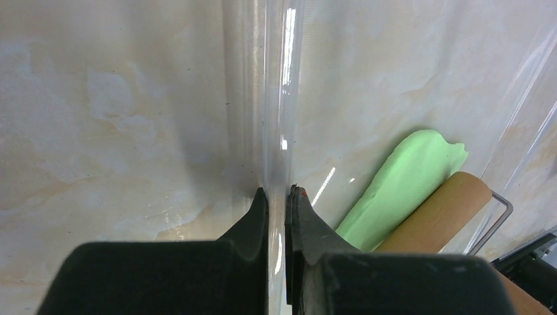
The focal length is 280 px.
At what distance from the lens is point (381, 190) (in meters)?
0.186

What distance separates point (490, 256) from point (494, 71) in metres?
0.358

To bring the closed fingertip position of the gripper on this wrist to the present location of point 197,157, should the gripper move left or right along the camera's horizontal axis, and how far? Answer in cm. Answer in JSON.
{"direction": "left", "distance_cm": 3.8}

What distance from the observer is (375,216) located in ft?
0.644

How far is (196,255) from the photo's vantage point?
0.033 meters

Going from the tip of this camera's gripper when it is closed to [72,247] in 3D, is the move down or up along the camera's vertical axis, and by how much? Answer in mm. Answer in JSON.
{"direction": "down", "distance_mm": 19}

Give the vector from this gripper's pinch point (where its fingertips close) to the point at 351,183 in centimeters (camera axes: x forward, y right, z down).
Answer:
(3.3, 4.4, -0.3)

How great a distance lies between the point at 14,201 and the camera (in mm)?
100

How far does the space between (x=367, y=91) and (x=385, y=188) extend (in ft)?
0.231

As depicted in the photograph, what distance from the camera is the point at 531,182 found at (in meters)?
0.344

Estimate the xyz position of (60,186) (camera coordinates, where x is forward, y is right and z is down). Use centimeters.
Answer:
(10.4, -8.3, 1.1)

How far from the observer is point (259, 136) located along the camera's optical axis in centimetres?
13.3

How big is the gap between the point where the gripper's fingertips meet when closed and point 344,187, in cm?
5.1

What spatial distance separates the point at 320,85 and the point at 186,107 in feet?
0.204

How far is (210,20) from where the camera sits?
3.95 inches

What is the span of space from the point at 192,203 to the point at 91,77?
6.7 centimetres

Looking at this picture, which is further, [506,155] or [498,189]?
[498,189]

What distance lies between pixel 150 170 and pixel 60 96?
1.58 inches

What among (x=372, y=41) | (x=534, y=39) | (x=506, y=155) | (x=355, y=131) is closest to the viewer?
(x=372, y=41)

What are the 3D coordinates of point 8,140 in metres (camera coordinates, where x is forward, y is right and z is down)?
(0.090, -0.088, -0.006)

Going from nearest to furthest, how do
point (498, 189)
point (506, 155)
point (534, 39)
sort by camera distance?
point (534, 39) → point (506, 155) → point (498, 189)

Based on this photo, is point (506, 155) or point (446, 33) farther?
point (506, 155)

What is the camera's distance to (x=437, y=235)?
20.3cm

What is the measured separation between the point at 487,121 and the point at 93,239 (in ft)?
0.893

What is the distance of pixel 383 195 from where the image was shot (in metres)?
0.189

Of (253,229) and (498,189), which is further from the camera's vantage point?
(498,189)

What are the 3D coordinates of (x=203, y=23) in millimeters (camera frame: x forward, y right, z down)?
(100, -28, -47)
